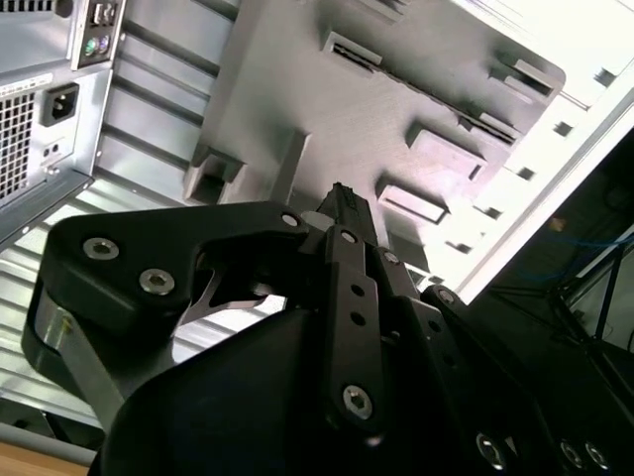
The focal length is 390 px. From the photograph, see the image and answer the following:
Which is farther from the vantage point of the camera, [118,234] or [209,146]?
[209,146]

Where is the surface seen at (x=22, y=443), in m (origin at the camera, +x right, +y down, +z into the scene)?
(-0.630, 0.448, 0.834)

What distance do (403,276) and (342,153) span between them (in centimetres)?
18.7

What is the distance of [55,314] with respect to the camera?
0.254 ft

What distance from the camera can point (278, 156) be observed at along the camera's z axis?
30.1cm

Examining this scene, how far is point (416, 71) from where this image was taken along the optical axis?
26.5cm

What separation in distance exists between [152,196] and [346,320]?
0.29 metres

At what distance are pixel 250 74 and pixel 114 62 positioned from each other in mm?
98

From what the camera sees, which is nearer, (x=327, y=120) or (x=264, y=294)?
(x=264, y=294)

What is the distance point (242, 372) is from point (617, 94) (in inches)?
12.85

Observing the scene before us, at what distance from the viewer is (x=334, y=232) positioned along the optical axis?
4.88 inches

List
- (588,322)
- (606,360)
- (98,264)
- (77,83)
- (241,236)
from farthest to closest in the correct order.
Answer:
(588,322) > (606,360) > (77,83) > (241,236) > (98,264)

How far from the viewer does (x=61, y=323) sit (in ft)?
0.25

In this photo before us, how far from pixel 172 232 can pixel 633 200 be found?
142.4 cm

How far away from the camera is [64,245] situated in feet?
0.24

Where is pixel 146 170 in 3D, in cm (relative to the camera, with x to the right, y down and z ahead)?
(-13.9, -5.3, 32.0)

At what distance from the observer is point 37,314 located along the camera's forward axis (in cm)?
8.2

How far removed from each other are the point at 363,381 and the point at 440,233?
27.7 cm

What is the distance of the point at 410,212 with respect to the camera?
307 millimetres

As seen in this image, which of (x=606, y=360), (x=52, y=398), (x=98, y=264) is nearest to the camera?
(x=98, y=264)

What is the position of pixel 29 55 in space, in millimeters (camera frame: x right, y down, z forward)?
(-138, -86, 187)

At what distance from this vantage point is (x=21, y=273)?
1.263ft

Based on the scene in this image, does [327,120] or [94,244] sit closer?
[94,244]
